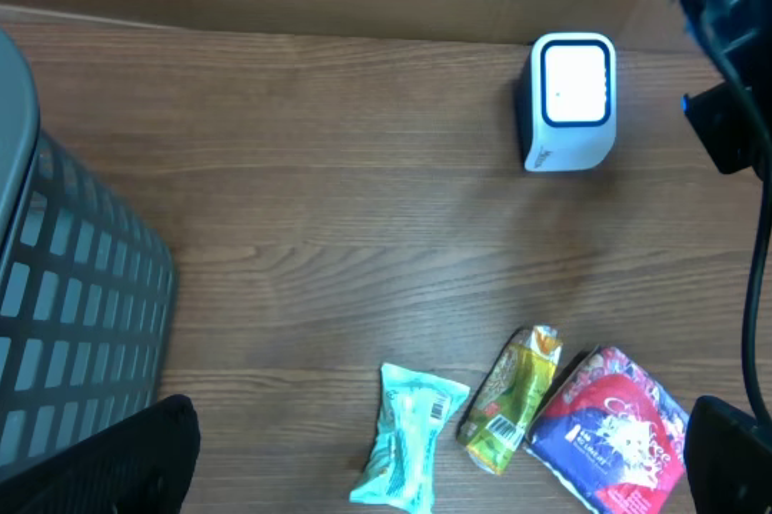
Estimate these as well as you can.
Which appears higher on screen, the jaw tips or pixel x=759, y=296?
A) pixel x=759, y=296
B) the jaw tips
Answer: A
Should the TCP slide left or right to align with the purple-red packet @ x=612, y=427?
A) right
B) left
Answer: A
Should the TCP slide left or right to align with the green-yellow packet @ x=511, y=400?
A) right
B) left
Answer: A
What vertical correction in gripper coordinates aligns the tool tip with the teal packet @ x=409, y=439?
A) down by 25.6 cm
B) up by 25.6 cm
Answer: A
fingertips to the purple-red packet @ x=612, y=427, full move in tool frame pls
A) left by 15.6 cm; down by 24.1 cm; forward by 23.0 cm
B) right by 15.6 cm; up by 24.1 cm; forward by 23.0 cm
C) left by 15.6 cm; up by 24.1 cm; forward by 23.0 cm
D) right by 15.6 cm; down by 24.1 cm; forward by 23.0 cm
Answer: D
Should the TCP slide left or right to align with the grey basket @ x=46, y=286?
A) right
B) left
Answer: B
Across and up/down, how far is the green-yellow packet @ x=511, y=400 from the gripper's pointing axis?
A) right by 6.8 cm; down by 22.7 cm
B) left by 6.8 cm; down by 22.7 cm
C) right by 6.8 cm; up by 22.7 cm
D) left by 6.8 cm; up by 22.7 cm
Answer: A
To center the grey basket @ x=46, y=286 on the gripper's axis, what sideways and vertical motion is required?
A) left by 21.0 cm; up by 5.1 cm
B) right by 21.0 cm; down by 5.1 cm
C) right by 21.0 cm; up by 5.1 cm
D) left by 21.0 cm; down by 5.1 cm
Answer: D
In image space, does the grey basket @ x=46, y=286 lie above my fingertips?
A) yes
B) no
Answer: A
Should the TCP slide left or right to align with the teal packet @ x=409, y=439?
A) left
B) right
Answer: A
